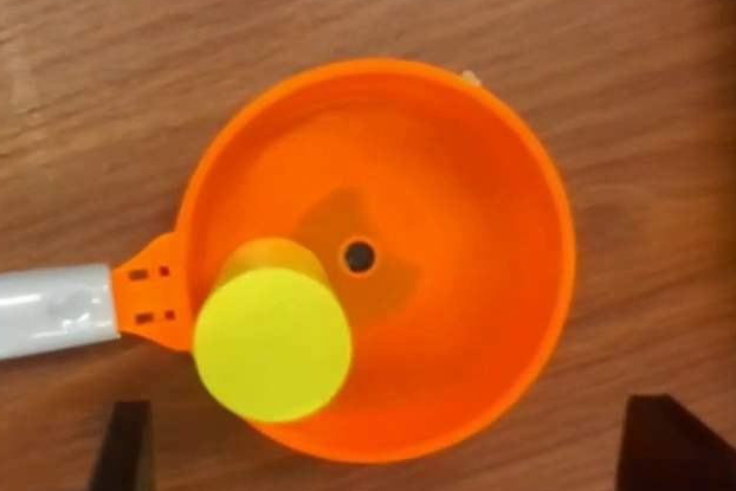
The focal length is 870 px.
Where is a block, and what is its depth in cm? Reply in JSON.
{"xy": [275, 347], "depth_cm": 15.7}
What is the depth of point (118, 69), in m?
0.210
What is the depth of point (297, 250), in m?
0.199
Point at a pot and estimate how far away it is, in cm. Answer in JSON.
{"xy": [459, 264], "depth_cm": 21.4}
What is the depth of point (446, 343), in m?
0.215
